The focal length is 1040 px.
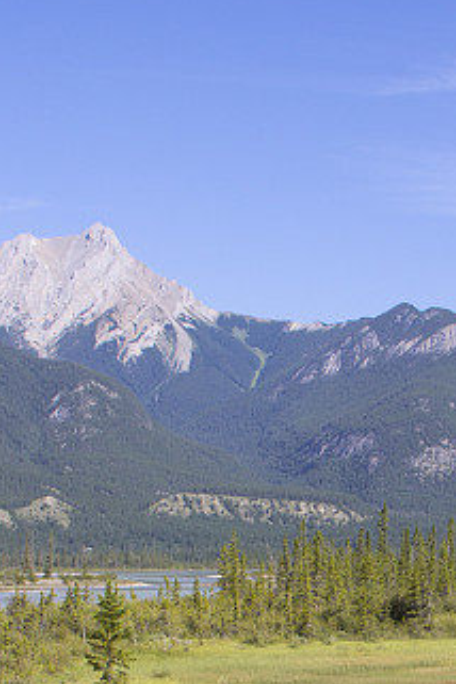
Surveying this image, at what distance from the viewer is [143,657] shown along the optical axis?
219ft

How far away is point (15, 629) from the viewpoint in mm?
67144

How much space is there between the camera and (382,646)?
72652mm

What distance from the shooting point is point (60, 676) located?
5444 cm

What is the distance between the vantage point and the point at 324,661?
62.7m

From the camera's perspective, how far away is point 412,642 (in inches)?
2984

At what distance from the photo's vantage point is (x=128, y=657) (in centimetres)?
2774

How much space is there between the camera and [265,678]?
5474 cm

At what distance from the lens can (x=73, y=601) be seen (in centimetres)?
7360
